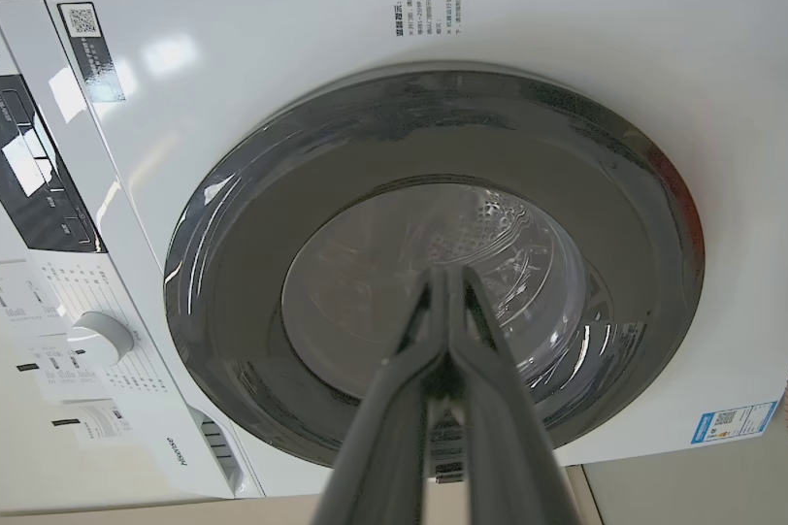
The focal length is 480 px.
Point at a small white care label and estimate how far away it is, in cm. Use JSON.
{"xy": [730, 424], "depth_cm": 58.7}
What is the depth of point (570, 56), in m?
0.337
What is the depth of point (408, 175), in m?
0.342
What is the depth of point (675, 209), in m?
0.373
